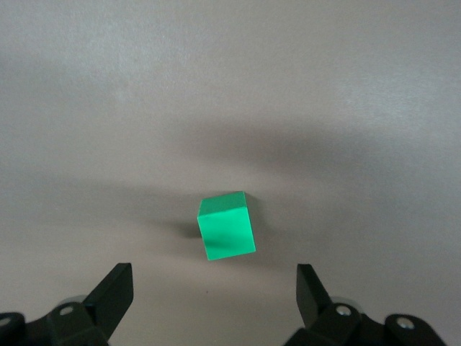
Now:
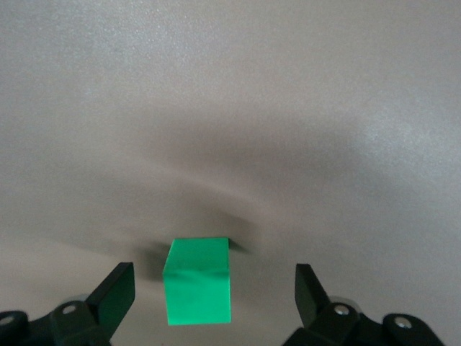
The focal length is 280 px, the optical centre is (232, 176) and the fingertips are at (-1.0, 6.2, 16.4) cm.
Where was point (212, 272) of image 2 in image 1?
[234, 211]
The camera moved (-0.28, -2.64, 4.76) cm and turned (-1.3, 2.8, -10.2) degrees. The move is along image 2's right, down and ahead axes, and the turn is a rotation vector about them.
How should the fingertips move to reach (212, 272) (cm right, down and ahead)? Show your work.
Match in image 1: (234, 211)
Lens distortion: small
With the camera's turn undone = (234, 211) rotated by (1.3, -2.8, 10.2) degrees = (215, 203)
Parallax in y = 203 - 272 = -69 px
Pixels from centre = 203 - 176 = 27 px
Depth = (focal length * move down - pixels from centre * move ahead) / parallax = (280 * (-2.64) - 27 * 4.76) / (-69) = (-739.2 - 128.52) / (-69) = -867.72 / (-69) = 12.6 cm
Right of the camera = (x - centre x) * depth / focal length = (212 - 232) * 12.6 / 280 = -0.9 cm
Down from the camera = (y - centre y) * depth / focal length = (272 - 176) * 12.6 / 280 = 4.3 cm
Offset = (right, down, depth) - fingertips = (-0.9, 4.3, 12.6) - (-1.0, 6.2, 16.4) = (0.1, -1.9, -3.8) cm
Would closing now pinch that exact spot? no
